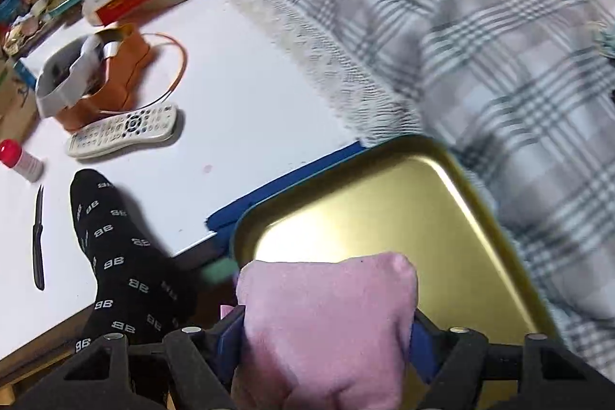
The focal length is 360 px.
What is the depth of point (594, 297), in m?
0.203
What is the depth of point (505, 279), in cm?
27.2
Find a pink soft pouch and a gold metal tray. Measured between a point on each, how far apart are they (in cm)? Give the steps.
Pink soft pouch: at (325, 325), depth ≈ 11.8 cm
Gold metal tray: at (373, 205), depth ≈ 30.8 cm
Difference in the image plane ≈ 6.7 cm
Depth difference = 30.8 - 11.8 = 19.0 cm
Straight-line distance = √(difference in the image plane² + depth difference²) = √(6.7² + 19.0²) = 20.1 cm
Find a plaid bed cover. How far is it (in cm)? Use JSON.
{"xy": [517, 61], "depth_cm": 25.2}
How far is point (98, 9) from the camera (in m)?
0.415
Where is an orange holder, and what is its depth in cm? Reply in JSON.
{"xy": [104, 76], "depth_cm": 36.9}
